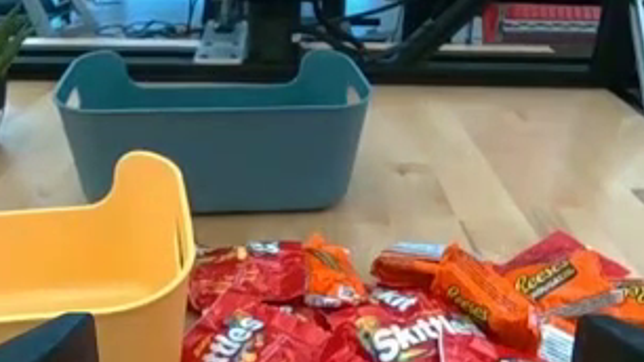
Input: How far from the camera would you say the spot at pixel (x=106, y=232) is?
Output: 0.354 meters from the camera.
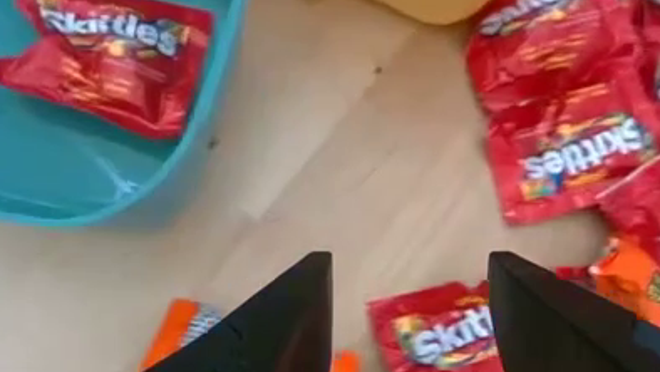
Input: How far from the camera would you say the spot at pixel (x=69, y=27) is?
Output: 0.229 meters from the camera.
